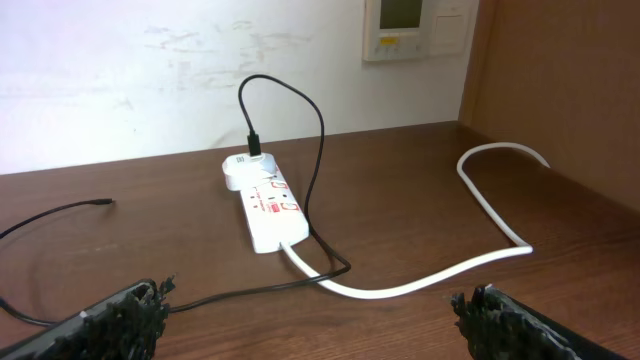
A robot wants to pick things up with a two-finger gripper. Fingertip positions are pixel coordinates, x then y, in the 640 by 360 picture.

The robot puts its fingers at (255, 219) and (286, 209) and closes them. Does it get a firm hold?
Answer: No

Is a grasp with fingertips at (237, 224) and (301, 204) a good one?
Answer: Yes

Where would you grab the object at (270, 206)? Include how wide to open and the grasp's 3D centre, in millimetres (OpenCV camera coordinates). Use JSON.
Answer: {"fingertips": [[240, 232], [309, 216]], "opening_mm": 87, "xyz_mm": [-51, 55, 398]}

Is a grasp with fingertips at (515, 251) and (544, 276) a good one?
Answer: No

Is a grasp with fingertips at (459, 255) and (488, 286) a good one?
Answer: Yes

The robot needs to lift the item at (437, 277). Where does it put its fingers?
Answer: [[435, 269], [450, 290]]

